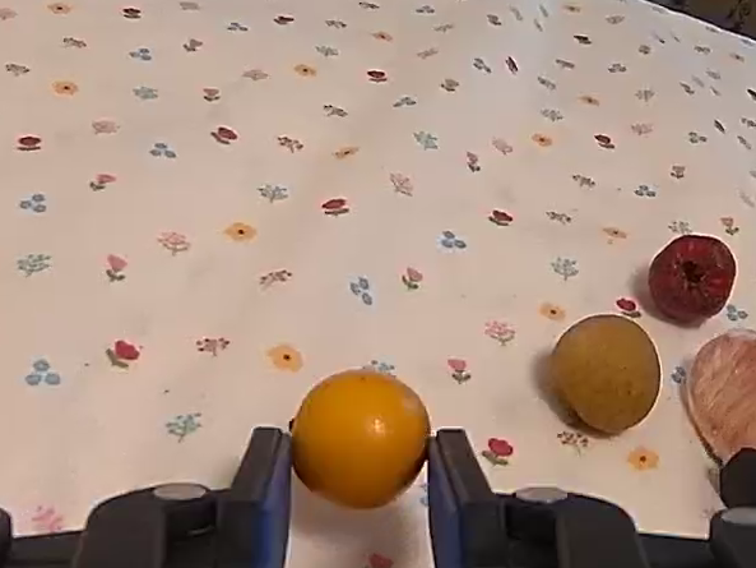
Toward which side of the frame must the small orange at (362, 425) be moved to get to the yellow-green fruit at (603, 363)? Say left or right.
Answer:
Right
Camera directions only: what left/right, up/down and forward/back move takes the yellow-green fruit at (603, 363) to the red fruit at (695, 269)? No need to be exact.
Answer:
4 centimetres right / 2 centimetres up / 4 centimetres forward
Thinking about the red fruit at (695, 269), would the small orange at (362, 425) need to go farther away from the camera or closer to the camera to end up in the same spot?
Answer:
Farther
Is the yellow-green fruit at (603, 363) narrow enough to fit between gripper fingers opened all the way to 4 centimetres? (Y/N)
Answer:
Y
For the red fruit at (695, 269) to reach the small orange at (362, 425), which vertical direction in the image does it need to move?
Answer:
Down
